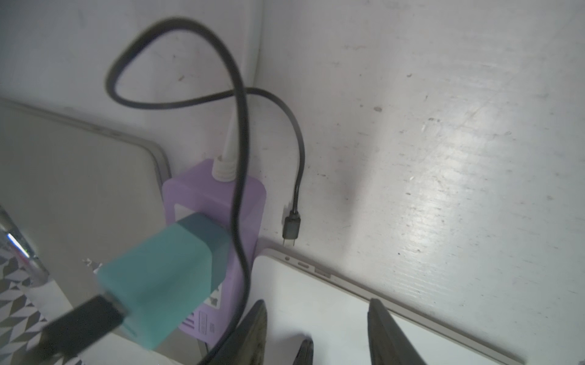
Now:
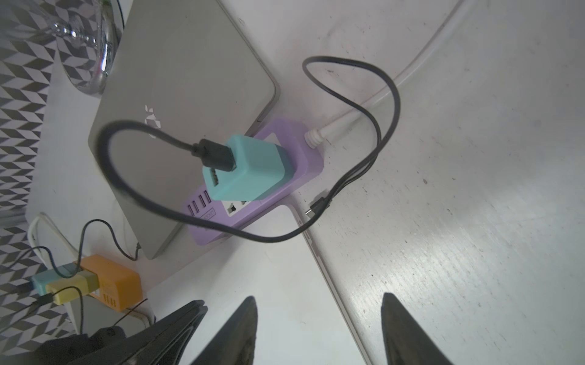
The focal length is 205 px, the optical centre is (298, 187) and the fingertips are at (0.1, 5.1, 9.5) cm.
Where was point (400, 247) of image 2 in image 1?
[406, 203]
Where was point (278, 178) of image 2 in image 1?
[210, 258]
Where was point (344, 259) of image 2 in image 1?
[359, 258]
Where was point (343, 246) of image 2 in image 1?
[347, 247]
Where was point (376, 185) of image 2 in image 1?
[329, 160]
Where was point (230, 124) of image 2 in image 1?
[149, 219]
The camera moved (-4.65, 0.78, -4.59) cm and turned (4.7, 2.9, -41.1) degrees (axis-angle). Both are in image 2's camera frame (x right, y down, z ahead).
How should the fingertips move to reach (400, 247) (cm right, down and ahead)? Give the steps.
Same point in image 1: (406, 203)
Lens distortion: small
Corrected for the turn = (406, 203) rotated by (-4.7, -2.9, 41.1) degrees = (354, 282)
Parallax in x = 354 - 400 = -46 px
Pixels from centre = 354 - 298 = 56 px
Depth = (focal length * move right - pixels from centre * move ahead) / parallax = (205 * (-4.65) - 56 * (-4.59)) / (-46) = (-953.25 - (-257.04)) / (-46) = -696.21 / (-46) = 15.1 cm
Right of the camera ~ 7.5 cm
Down from the camera ~ 4.1 cm
From the fingertips = (right, down, depth) - fingertips = (7.5, 4.1, 15.1) - (0.1, 5.1, 9.5) = (7.4, -1.0, 5.6) cm
Would the fingertips close on that exact spot? no
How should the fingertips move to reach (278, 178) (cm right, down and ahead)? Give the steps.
Same point in image 1: (210, 258)
Lens distortion: small
Corrected for the turn = (210, 258) rotated by (-4.7, -2.9, 41.1) degrees = (164, 195)
Parallax in x = 164 - 278 = -114 px
Pixels from centre = 164 - 298 = -134 px
Depth = (focal length * move right - pixels from centre * move ahead) / parallax = (205 * (-4.65) - (-134) * (-4.59)) / (-114) = (-953.25 - 615.06) / (-114) = -1568.31 / (-114) = 13.8 cm
Right of the camera = (x - centre x) * depth / focal length = (278 - 298) * 13.8 / 205 = -1.3 cm
Down from the camera = (y - centre y) * depth / focal length = (178 - 187) * 13.8 / 205 = -0.6 cm
From the fingertips = (right, down, depth) - fingertips = (-1.3, -0.6, 13.8) - (0.1, 5.1, 9.5) = (-1.4, -5.7, 4.3) cm
Would the fingertips close on that exact spot? no
